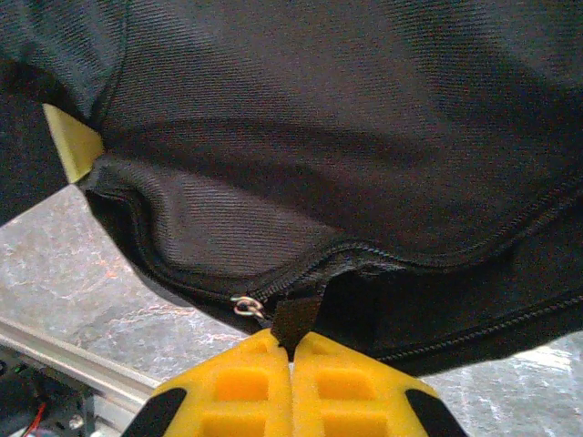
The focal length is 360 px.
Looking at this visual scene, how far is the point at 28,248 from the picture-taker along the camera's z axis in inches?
15.13

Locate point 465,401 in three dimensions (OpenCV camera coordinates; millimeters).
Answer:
(95, 104, 197)

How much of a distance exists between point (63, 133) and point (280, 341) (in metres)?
0.141

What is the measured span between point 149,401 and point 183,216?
0.089 metres

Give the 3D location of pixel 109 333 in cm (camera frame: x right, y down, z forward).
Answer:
(-17.7, 11.3, 33.8)

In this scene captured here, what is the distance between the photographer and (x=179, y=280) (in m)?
0.139

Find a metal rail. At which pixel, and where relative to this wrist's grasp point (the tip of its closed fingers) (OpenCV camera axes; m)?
[64, 360], offset (-0.250, 0.121, 0.288)

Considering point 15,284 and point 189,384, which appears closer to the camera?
point 189,384

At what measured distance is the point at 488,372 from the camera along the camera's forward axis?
19.0 centimetres

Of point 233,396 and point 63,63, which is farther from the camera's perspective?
point 63,63

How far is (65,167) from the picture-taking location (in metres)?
0.158

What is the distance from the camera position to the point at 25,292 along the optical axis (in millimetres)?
399

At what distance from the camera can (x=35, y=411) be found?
1.251ft

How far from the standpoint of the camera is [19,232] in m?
0.388

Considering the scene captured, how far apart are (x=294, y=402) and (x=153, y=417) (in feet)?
0.075

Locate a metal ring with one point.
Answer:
[244,307]

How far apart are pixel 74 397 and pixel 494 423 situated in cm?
38.1

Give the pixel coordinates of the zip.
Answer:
(363, 248)

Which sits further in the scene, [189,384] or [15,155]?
[15,155]

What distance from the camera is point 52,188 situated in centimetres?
15.3
